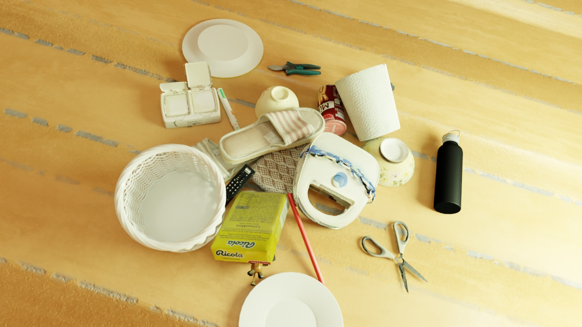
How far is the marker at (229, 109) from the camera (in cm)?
106.8
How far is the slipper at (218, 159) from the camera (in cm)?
97.5
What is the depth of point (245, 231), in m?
0.848
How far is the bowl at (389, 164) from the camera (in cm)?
103.1
